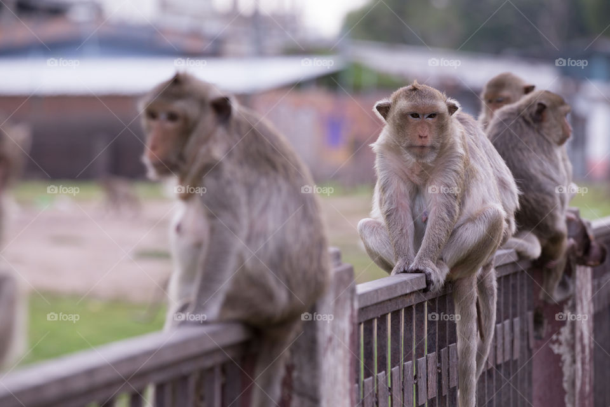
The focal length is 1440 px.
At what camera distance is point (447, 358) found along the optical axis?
6367 millimetres

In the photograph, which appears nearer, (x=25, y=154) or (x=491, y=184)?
(x=25, y=154)

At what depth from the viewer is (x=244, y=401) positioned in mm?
4430

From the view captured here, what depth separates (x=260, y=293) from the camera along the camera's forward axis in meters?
5.02

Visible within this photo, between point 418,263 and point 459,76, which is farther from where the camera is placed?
point 459,76

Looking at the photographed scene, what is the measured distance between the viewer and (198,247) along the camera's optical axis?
5980 millimetres

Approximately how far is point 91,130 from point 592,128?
2090cm

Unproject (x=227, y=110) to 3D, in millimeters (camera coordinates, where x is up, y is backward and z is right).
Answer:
(375, -5816, -314)

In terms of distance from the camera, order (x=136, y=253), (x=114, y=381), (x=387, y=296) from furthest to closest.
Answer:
(x=136, y=253)
(x=387, y=296)
(x=114, y=381)

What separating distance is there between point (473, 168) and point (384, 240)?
2.10ft

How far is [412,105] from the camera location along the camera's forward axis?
7176 mm

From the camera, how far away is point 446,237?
7.19m

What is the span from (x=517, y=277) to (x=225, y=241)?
9.91ft

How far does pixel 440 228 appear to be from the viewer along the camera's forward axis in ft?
23.5

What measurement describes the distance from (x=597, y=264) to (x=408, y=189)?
6.28 feet

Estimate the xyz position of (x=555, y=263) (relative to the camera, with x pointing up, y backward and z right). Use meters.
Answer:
(-0.36, -8.61, 1.49)

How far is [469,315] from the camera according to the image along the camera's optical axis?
21.7 feet

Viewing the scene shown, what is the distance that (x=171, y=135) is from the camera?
5816 mm

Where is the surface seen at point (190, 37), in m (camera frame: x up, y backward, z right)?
(7.13, -61.97, -4.89)

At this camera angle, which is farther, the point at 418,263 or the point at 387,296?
the point at 418,263

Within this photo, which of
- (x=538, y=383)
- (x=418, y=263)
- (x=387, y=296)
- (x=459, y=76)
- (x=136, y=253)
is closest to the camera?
(x=387, y=296)

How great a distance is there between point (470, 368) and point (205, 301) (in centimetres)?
184

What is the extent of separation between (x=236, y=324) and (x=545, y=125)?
535 cm
